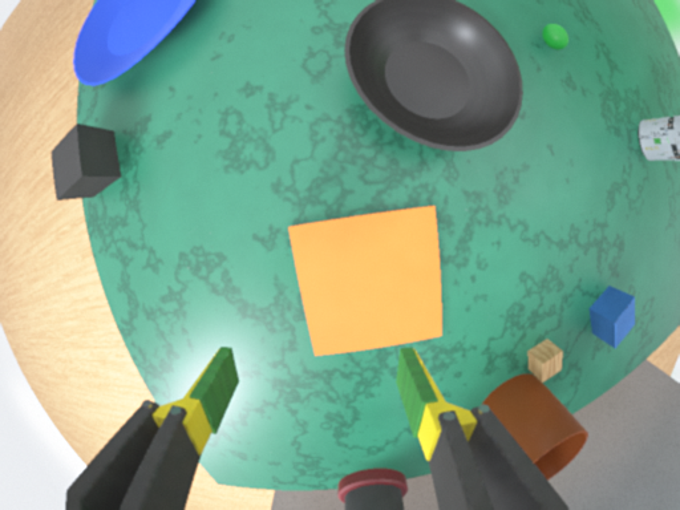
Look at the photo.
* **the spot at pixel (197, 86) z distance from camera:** 167mm
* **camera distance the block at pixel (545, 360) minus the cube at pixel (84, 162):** 55mm
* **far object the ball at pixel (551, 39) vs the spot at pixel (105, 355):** the spot at pixel (105, 355)
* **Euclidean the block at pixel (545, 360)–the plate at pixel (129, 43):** 515mm
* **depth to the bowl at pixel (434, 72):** 161mm
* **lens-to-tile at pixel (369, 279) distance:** 195mm
